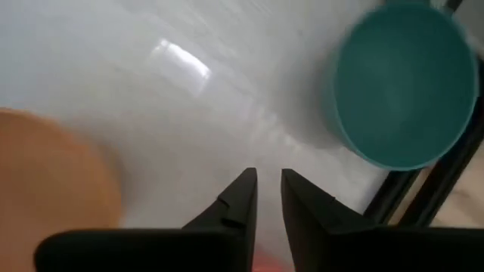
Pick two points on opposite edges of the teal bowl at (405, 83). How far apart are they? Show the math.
Real size ≈ 16.0 cm
Edges: (352, 151), (454, 22)
Size in the image = √((454 − 352)² + (151 − 22)²) = 164 px
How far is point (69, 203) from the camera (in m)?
0.23
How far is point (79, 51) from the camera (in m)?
0.25
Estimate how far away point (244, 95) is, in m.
0.28
